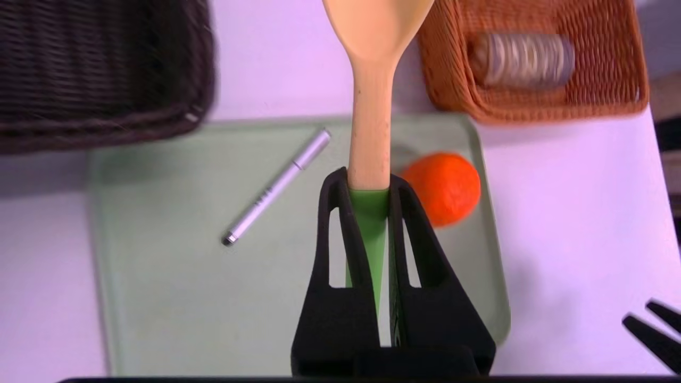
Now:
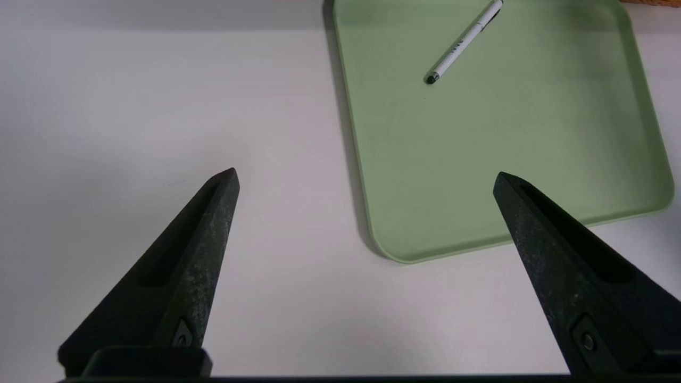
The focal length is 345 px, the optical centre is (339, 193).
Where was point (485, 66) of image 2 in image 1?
[304, 212]
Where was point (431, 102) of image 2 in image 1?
[227, 270]
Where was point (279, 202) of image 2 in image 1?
out of view
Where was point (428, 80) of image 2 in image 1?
[223, 240]
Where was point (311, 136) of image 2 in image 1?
[52, 342]
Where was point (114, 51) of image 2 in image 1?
out of view
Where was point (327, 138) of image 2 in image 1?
[77, 339]
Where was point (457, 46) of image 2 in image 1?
[264, 197]
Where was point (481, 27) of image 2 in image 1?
[298, 168]
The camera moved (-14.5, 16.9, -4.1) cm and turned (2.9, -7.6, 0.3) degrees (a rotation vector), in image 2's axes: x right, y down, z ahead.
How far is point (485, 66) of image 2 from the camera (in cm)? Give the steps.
Same point in image 1: (304, 212)
Lens distortion: small
With the camera's turn undone = (304, 212) rotated by (-2.9, 7.6, -0.3) degrees = (350, 230)
Disparity in y = 230 - 66 = 164 px
Pixels from centre = 230 - 193 = 37 px
Depth = (focal length · move down - pixels from centre · move ahead) / disparity = (345 · 16.9 - 37 · (-4.1)) / 164 = (5830.5 - (-151.7)) / 164 = 5982.2 / 164 = 36.5 cm
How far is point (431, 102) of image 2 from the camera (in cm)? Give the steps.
Same point in image 1: (227, 270)
Lens distortion: small
With the camera's turn undone = (227, 270) rotated by (-2.9, 7.6, -0.3) degrees = (275, 286)
Disparity in y = 286 - 102 = 184 px
Pixels from centre = 286 - 193 = 93 px
Depth = (focal length · move down - pixels from centre · move ahead) / disparity = (345 · 16.9 - 93 · (-4.1)) / 184 = (5830.5 - (-381.3)) / 184 = 6211.8 / 184 = 33.8 cm
